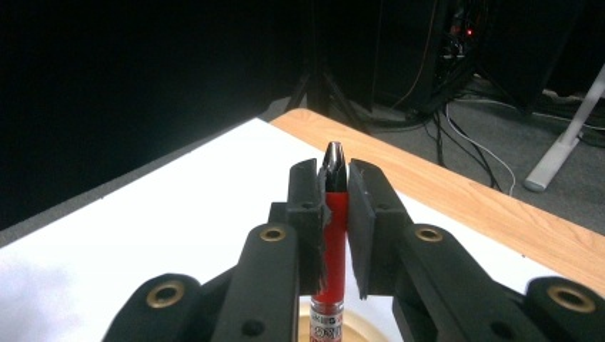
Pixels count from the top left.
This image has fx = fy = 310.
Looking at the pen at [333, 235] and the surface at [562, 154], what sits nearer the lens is the pen at [333, 235].
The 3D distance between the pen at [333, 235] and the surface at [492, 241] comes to 27.1 centimetres.
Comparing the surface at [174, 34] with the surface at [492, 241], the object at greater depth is the surface at [174, 34].
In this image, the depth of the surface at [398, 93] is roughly 143.2 centimetres.
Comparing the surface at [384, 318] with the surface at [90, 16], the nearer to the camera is the surface at [384, 318].
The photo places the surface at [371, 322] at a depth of 25.2 centimetres.
